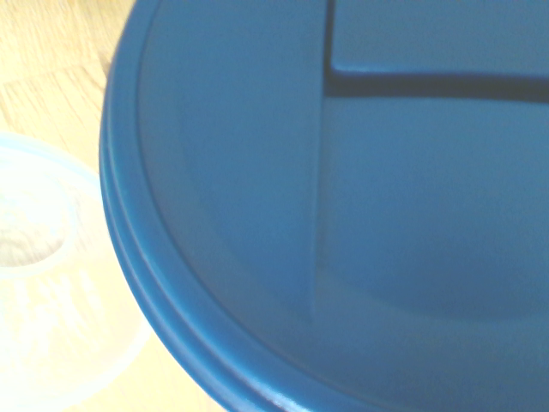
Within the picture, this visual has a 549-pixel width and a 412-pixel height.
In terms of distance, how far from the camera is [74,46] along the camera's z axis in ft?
0.99

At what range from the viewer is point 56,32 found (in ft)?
0.97

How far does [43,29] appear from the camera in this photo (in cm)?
29.3

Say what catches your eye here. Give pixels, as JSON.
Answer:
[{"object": "blue lid", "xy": [343, 215]}]

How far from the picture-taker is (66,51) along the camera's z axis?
30.1cm
